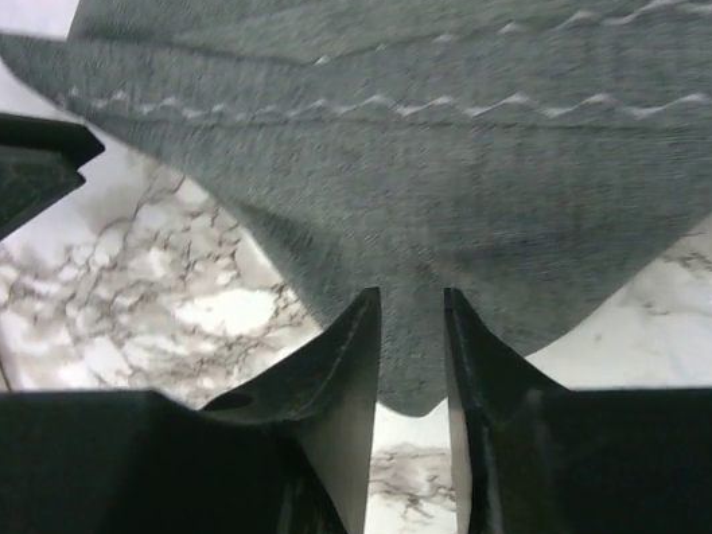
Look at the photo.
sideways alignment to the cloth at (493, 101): 25 mm right
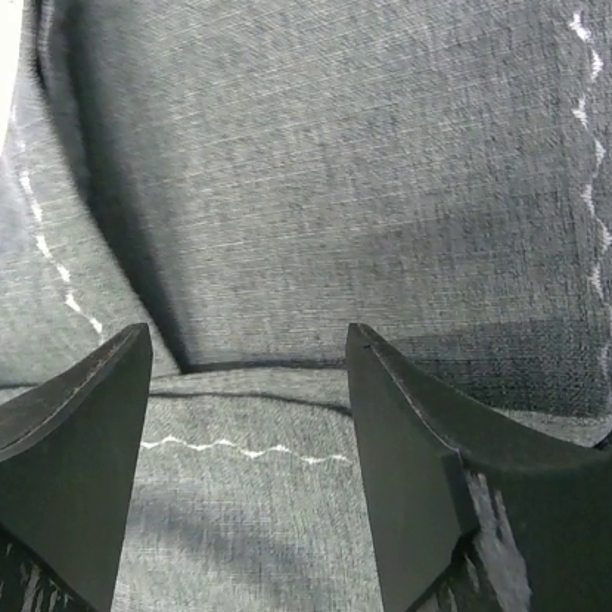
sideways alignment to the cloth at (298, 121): 15 mm right
